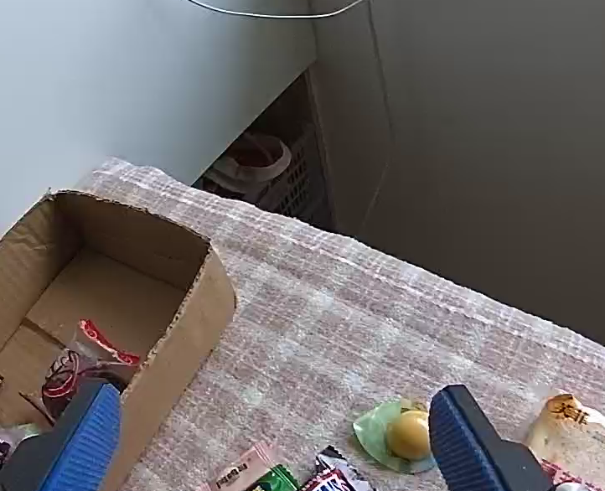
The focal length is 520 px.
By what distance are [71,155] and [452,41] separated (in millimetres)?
460

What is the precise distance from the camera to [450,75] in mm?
626

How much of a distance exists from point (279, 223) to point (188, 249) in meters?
0.09

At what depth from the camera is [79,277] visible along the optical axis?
1.223 feet

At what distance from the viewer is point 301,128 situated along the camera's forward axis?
850mm

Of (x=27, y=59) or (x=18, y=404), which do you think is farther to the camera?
(x=27, y=59)

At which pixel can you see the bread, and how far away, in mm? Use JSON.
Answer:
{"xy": [602, 456], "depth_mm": 200}

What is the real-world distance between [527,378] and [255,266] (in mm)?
195

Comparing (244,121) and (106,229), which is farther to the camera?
(244,121)

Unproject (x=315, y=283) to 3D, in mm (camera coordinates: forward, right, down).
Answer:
(340, 9, 25)

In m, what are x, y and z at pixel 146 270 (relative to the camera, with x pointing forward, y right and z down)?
(0.362, -0.113, 0.018)

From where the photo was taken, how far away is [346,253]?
0.35m

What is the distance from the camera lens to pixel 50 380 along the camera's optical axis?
0.28m

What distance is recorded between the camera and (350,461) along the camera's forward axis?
0.867 ft

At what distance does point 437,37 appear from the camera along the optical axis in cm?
59.4

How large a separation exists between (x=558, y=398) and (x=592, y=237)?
52.3 centimetres

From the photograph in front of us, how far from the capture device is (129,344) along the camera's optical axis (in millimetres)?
326

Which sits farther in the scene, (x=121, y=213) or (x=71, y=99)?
(x=71, y=99)
